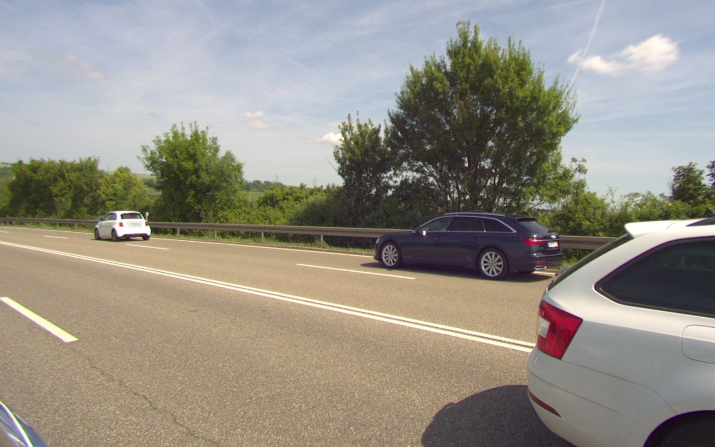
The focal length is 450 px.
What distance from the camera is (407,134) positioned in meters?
18.5

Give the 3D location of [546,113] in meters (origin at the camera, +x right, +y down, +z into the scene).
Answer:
(6.21, -3.51, 14.45)

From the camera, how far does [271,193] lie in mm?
25703

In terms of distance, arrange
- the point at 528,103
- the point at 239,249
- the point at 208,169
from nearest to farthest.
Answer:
the point at 528,103 → the point at 239,249 → the point at 208,169

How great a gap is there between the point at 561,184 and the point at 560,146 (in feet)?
4.49

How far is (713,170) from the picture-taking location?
12305 mm

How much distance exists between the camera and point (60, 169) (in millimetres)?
48848

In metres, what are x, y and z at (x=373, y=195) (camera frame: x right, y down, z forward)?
(0.78, -1.29, 21.34)

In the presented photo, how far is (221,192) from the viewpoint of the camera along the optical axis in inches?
1120

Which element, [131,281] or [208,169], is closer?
[131,281]

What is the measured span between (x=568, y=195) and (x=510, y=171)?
218 centimetres

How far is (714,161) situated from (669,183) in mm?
1307

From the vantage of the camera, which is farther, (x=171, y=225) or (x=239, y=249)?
(x=171, y=225)

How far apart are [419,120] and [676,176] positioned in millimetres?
8946

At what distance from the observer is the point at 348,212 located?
67.7 feet

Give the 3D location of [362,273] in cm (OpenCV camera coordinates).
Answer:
(13, 117, 1097)

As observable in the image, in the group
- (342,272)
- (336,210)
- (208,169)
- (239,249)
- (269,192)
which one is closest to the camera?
(342,272)

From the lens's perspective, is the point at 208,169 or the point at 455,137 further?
the point at 208,169

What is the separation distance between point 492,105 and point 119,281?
12.0m

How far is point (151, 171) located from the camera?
104ft

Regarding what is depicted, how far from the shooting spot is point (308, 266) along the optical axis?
12.5 meters

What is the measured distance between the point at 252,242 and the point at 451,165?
10690 mm

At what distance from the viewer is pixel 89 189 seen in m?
43.3
